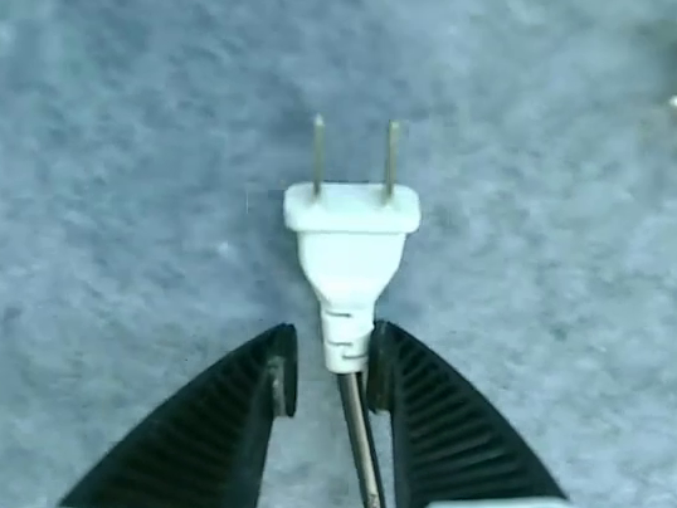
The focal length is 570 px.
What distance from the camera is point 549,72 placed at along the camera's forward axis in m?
0.100

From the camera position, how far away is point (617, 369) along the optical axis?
126 mm

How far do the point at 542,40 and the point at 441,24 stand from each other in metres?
0.018

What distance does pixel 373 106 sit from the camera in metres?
0.101

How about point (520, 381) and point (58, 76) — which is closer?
point (58, 76)

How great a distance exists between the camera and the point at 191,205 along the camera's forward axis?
0.353 ft

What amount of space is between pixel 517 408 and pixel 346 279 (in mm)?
56

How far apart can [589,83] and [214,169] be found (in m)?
0.070

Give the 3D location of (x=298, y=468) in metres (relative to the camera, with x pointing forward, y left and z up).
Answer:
(0.135, 0.009, -0.051)

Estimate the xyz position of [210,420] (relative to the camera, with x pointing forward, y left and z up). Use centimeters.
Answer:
(9.6, 2.1, -2.8)

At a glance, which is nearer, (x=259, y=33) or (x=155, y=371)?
(x=259, y=33)

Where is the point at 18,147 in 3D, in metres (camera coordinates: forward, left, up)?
(0.102, 0.057, 0.019)

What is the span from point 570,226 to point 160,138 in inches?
3.16

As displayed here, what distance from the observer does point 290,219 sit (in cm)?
10.2

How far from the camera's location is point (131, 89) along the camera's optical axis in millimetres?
99

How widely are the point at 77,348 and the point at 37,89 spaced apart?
53 millimetres

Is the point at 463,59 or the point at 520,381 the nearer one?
the point at 463,59

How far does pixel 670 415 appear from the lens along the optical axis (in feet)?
0.434

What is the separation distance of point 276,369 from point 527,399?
59mm

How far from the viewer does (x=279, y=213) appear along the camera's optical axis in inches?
4.29

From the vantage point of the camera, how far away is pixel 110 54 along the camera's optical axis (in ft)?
0.316
